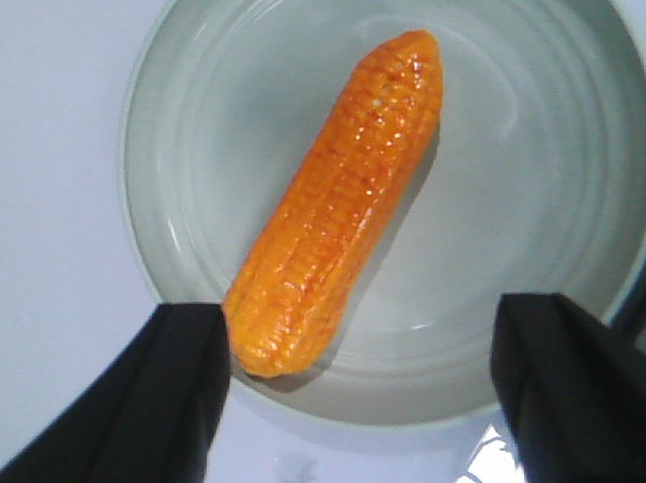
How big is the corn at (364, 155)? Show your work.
Physical span ≈ 13.2 cm
Edge pixels: (249, 374), (429, 34)
Span in the image = √((429 - 249)² + (374 - 34)²) = 385 px
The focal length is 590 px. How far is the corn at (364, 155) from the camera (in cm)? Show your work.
Depth = focal length × physical span / span in the image = 590 × 13.2 / 385 = 20.2 cm
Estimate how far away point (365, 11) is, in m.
0.232
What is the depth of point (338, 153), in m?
0.197
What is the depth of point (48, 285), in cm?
26.6
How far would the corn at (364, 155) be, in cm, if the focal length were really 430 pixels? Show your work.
Depth = focal length × physical span / span in the image = 430 × 13.2 / 385 = 14.7 cm
